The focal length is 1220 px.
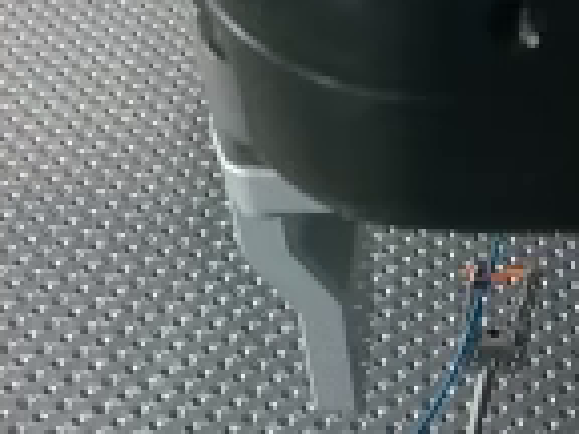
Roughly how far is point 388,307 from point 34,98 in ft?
1.03

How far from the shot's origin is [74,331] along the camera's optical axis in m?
0.73

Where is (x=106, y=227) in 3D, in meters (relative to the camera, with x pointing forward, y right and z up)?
(0.805, -0.114, -0.007)

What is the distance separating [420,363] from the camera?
717 mm

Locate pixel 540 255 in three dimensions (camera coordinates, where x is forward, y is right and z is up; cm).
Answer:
(78.8, 16.3, -2.4)

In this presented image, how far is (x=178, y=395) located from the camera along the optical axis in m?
0.70

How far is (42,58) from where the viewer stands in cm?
94.7

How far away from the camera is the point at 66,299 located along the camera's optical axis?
0.76 m

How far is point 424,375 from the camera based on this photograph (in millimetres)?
710

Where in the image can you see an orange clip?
[496,275]

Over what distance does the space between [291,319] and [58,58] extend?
0.32 metres

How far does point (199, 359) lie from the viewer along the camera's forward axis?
71.8cm

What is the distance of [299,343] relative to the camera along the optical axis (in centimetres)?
72.3
